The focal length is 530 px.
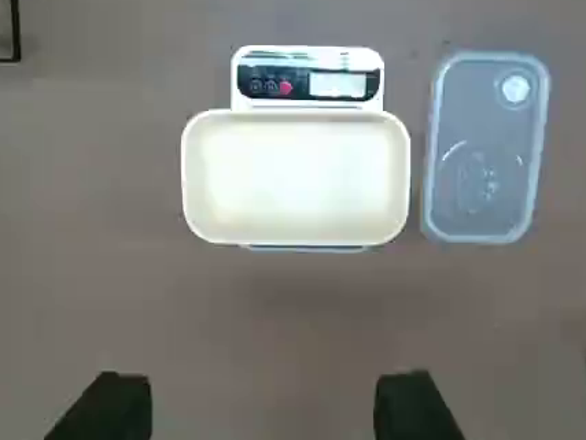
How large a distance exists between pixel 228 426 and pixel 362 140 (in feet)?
1.203

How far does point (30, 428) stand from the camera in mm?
635

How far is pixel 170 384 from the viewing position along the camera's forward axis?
61.3 cm

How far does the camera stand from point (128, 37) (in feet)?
1.751

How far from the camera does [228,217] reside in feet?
1.727

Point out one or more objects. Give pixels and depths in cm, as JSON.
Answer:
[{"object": "cream tray", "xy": [297, 176], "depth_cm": 51.6}]

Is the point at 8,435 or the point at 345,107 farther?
the point at 8,435

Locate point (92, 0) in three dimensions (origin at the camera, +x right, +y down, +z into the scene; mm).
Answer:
(-200, -220, 528)

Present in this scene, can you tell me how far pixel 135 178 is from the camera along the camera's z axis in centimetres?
56.4

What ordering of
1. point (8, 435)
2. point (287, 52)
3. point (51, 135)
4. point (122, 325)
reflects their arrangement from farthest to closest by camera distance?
point (8, 435), point (122, 325), point (51, 135), point (287, 52)

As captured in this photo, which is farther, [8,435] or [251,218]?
[8,435]

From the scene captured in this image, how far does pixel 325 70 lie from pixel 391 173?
0.121 metres

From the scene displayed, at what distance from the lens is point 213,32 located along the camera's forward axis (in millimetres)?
528

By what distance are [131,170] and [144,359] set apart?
0.711 feet

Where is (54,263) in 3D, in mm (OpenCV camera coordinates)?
(-264, 49, 590)

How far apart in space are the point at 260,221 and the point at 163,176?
0.120m

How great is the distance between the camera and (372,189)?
0.511 meters

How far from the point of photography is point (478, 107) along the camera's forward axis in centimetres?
52.8
